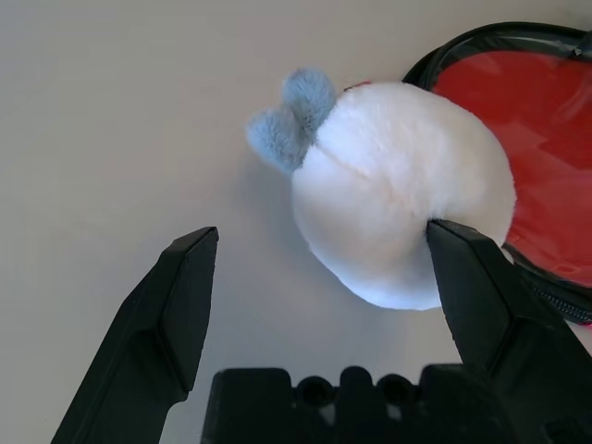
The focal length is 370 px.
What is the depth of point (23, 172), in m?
0.169
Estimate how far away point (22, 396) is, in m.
0.132
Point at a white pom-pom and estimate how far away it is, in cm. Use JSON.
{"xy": [407, 216], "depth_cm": 11.4}
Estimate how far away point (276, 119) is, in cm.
12.2
